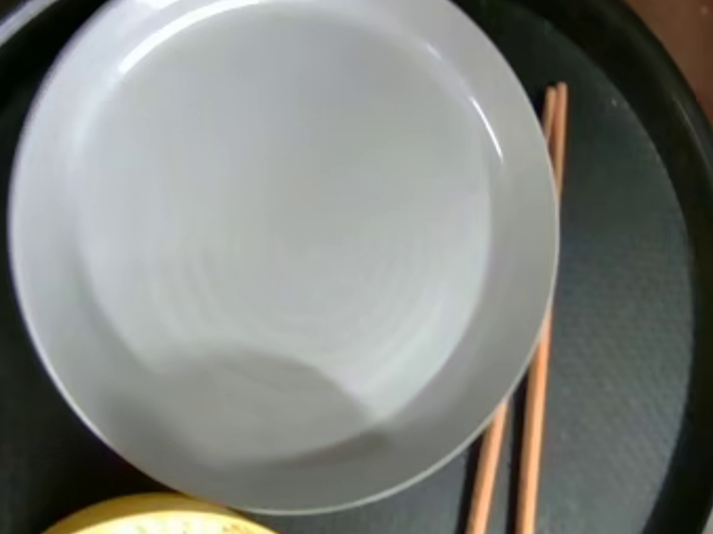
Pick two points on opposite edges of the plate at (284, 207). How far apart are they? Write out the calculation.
True size ≈ 18.6 cm
Edges: (9, 239), (556, 239)
Size in pixels = 556 − 9 = 547 px
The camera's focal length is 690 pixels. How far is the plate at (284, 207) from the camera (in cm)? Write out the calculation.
Distance = focal length × true size / size in pixels = 690 × 18.6 / 547 = 23.5 cm
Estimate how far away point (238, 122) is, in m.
0.225
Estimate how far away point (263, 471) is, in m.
0.249
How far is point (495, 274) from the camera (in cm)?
28.1
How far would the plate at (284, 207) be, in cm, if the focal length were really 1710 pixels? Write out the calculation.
Distance = focal length × true size / size in pixels = 1710 × 18.6 / 547 = 58.1 cm
